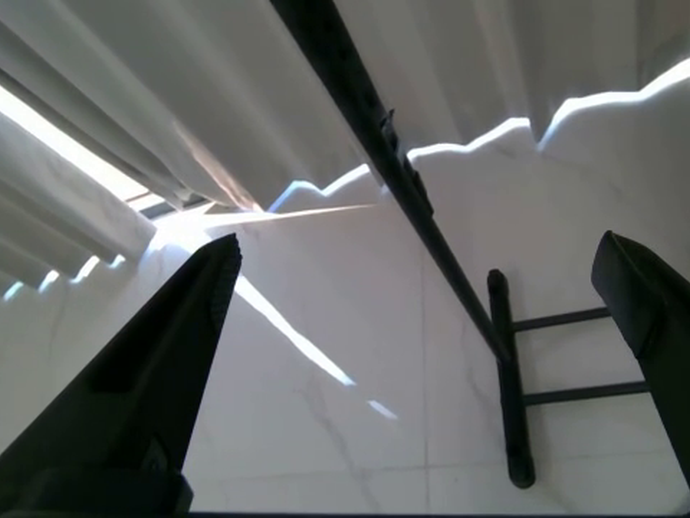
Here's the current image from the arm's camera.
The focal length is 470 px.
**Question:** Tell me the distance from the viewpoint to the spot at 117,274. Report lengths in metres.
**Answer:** The camera is 1.652 m from the spot at 117,274.

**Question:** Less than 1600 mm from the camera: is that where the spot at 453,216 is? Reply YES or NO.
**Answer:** YES

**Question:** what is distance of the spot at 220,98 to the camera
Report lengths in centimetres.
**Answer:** Approximately 117.6 cm.

